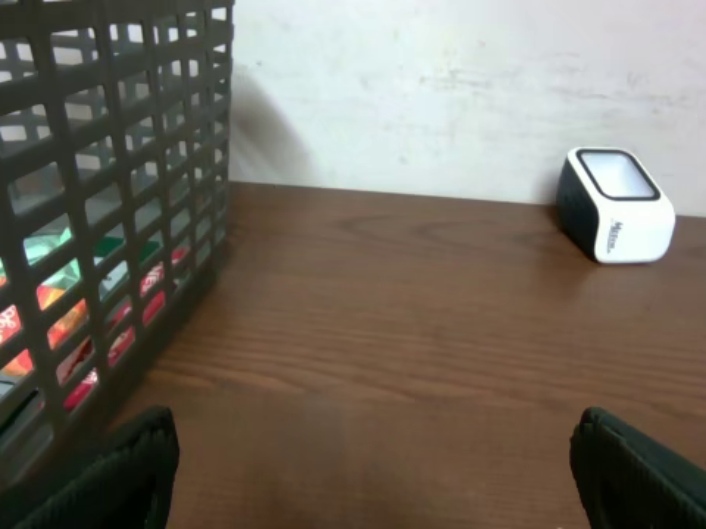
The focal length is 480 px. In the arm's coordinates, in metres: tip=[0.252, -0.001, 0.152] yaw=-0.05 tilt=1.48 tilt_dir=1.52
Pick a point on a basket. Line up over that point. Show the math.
Basket: pixel (65, 94)
Going straight down, the gripper lands: below the image
Gap right in the image ≈ -0.129 m
Gap up in the image ≈ 0.138 m
Image right, in the arm's axes = (cos(yaw), sin(yaw)) = (cos(-0.05), sin(-0.05)) = (0.999, -0.050)
Image up, in the arm's axes = (-sin(yaw), cos(yaw)) = (0.050, 0.999)
Move = gap right × image right + gap up × image up = -0.129 × (0.999, -0.050) + 0.138 × (0.050, 0.999) = (-0.122, 0.144) m
New position = tip + move = (0.252, -0.001) + (-0.122, 0.144) = (0.130, 0.143) m
Distance to move = √((-0.122)² + 0.144²) = 0.189 m
Already lined up (within 0.02 m)? 0.189 ≥ 0.02, so no
